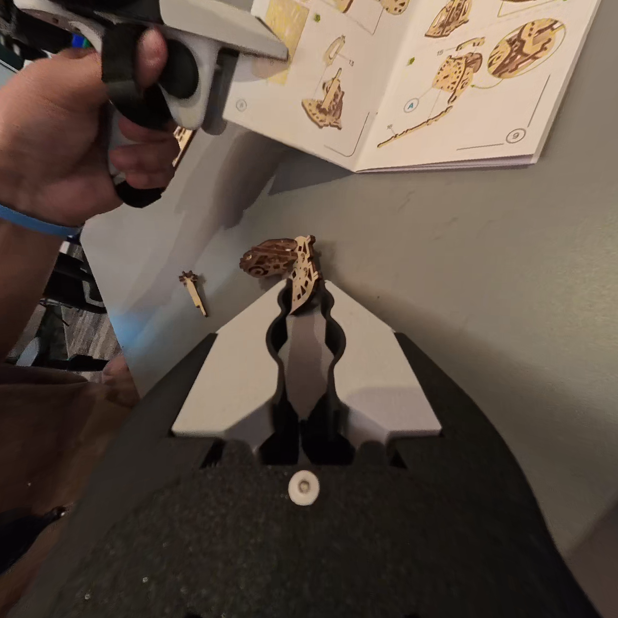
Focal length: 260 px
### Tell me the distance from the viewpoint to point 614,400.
8.3 cm.

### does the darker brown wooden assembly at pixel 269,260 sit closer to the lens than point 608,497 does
No.

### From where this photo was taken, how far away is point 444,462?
5.7 cm.

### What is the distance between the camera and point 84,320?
289.2 cm.

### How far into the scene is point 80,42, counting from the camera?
21.9 cm.

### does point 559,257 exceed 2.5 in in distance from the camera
Yes.

